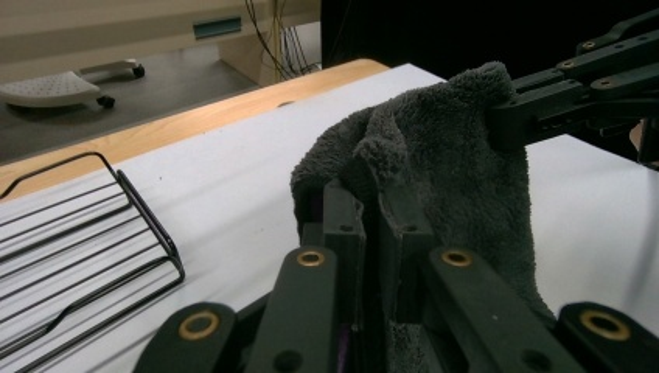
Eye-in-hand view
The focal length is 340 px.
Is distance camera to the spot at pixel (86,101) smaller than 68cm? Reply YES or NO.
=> NO
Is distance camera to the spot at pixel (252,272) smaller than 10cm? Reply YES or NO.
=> NO
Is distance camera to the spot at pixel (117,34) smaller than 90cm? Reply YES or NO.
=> NO
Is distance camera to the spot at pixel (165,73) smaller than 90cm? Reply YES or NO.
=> NO
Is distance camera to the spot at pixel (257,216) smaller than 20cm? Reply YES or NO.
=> NO
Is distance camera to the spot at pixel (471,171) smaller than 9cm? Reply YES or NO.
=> NO
